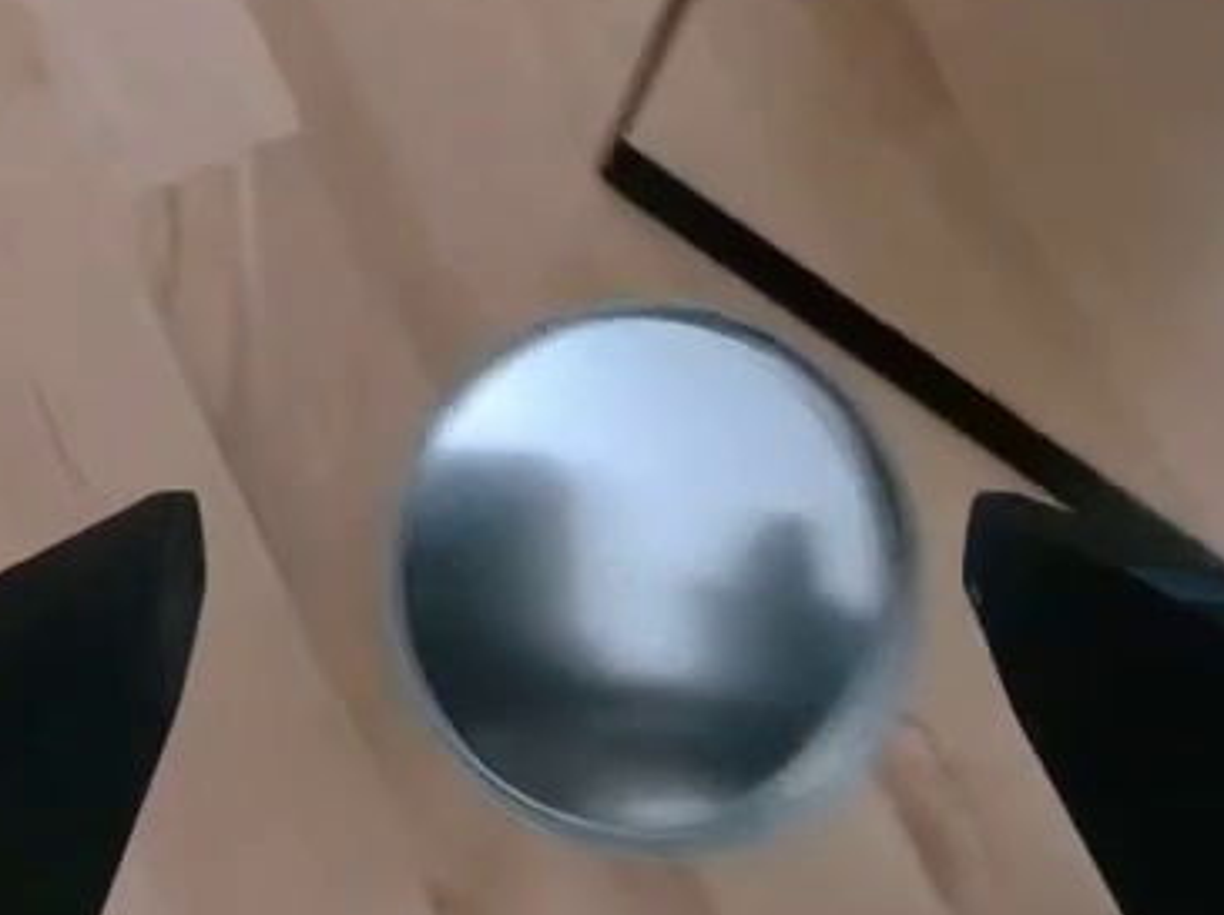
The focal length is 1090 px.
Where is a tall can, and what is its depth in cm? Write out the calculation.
Pixel: (658, 568)
Opposite edges: (655, 310), (655, 849)
Apparent size = 849 - 310 = 539 px
Actual size ≈ 6.5 cm
Distance from the camera = focal length × actual size / apparent size = 1090 × 6.5 / 539 = 13.1 cm
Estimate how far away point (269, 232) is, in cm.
23.9
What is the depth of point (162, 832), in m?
0.213
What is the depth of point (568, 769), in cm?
12.9
